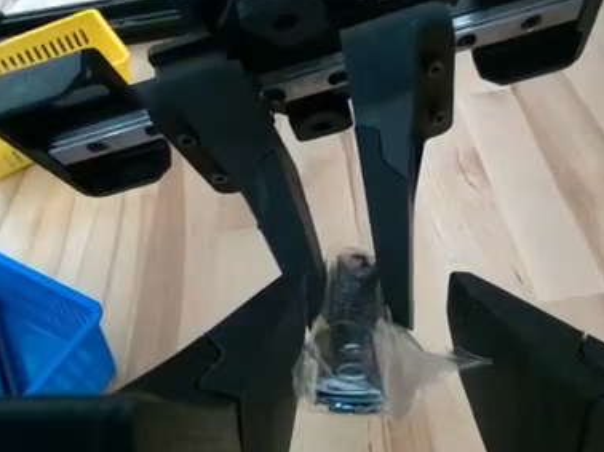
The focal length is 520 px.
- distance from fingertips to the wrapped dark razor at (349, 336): 1 cm.
